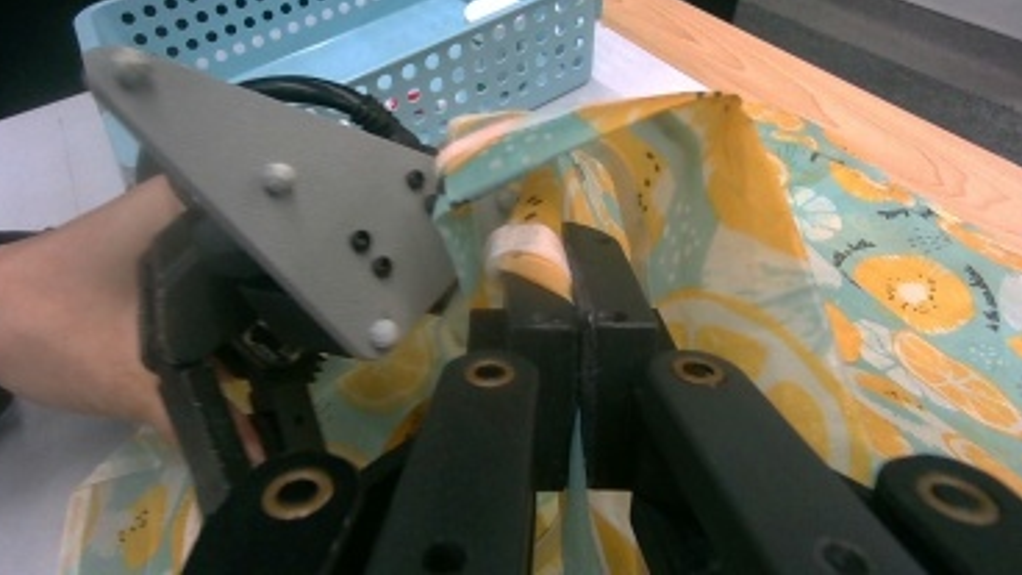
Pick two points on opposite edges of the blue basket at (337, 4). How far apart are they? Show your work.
True size ≈ 32.8 cm
Edge pixels: (76, 26), (592, 26)
Size in the image = 592 − 76 = 516 px
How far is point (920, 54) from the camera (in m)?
1.440
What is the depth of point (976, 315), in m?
0.265
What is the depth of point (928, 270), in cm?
28.2
